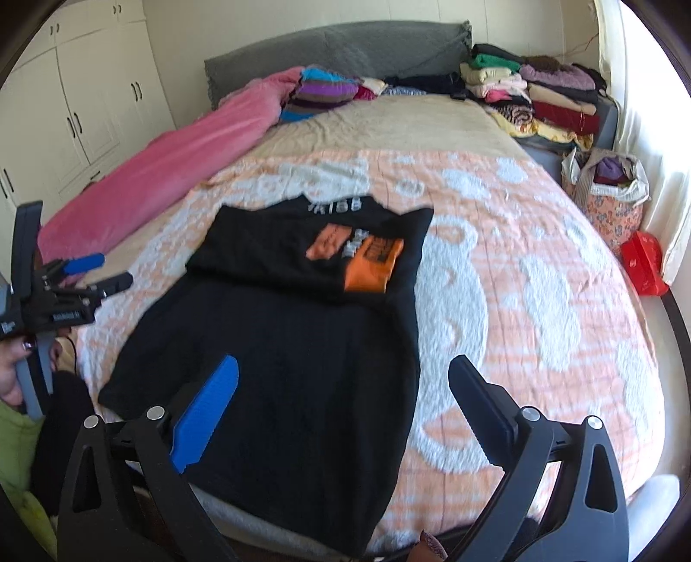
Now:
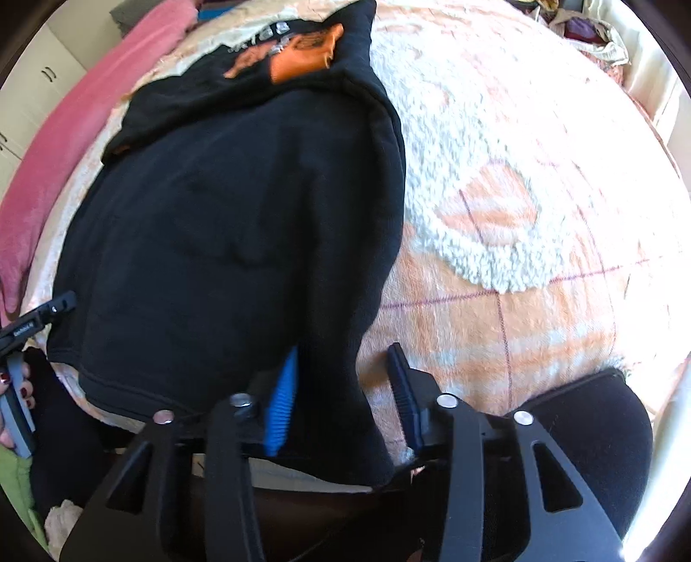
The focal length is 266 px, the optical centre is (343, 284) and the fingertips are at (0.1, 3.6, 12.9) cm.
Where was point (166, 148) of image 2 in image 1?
[253, 306]
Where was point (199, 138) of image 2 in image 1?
[282, 315]
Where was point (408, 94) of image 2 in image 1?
[432, 333]
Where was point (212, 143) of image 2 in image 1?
[293, 329]
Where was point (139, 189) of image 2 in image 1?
[229, 335]
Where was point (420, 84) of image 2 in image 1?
[443, 321]
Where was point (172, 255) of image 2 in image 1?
[259, 405]
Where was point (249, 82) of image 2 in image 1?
[327, 284]
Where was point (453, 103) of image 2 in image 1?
[459, 345]
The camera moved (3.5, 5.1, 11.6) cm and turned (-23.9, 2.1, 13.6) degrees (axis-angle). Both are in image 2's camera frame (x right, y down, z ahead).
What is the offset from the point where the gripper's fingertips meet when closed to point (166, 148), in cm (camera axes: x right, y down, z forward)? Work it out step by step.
Match in image 1: (253, 306)
Lens distortion: too large to triangulate
Depth by eye ≈ 18.0 cm
Right of the camera ≈ -16.3 cm
Down from the camera ≈ -12.5 cm
Offset = (right, down, depth) − fingertips = (-16.3, -12.5, 18.0) − (0.1, 3.6, 12.9) = (-16.4, -16.1, 5.1) cm
Would the fingertips close on that exact spot? no
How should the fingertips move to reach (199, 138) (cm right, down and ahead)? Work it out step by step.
Match in image 1: (282, 315)
Lens distortion: too large to triangulate
Depth by eye ≈ 17.2 cm
Right of the camera ≈ -11.9 cm
Down from the camera ≈ -12.0 cm
Offset = (right, down, depth) − fingertips = (-11.9, -12.0, 17.2) − (0.1, 3.6, 12.9) = (-12.0, -15.6, 4.3) cm
Would the fingertips close on that exact spot? no
